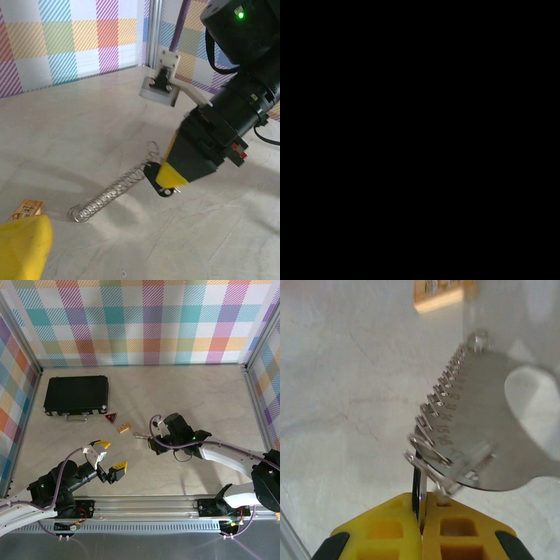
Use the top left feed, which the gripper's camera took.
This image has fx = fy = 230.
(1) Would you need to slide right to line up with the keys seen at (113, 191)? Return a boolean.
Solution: false
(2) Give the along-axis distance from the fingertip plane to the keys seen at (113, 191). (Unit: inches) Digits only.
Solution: 7.2
